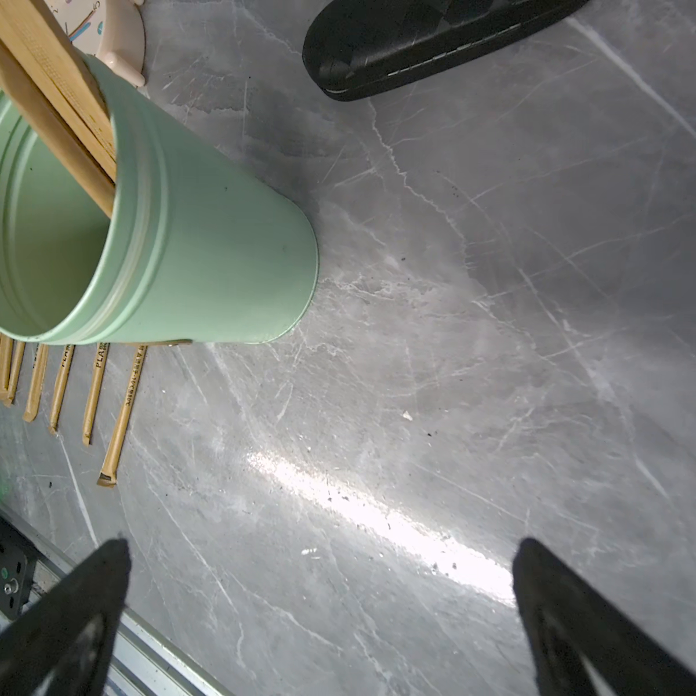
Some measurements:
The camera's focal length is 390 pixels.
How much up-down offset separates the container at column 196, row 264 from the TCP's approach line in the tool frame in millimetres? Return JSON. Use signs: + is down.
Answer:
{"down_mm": -41}
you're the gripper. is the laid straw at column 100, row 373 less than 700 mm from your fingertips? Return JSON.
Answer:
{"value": true}
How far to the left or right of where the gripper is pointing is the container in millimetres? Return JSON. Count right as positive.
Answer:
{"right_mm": -48}
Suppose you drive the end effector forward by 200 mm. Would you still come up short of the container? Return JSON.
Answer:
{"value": false}
